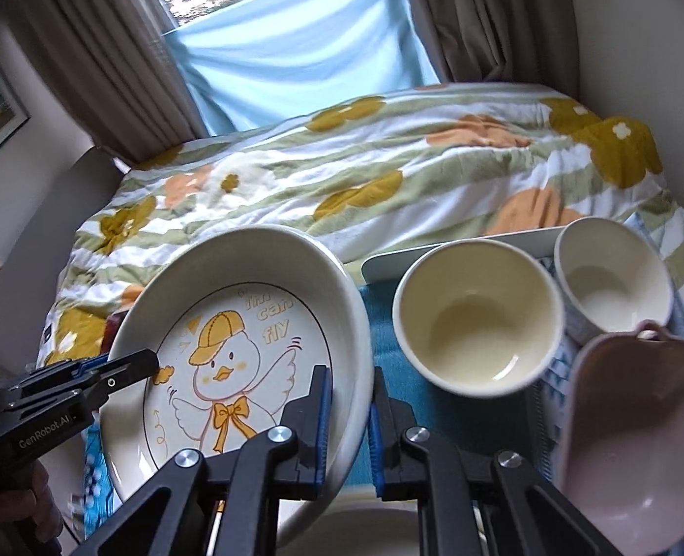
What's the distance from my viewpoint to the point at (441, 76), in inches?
40.8 in
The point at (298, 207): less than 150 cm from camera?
yep
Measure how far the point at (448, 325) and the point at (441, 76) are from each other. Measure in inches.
49.8 in
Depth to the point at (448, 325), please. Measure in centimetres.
23.0 cm
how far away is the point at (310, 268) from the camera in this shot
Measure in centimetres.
14.7 cm
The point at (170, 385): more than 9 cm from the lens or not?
yep
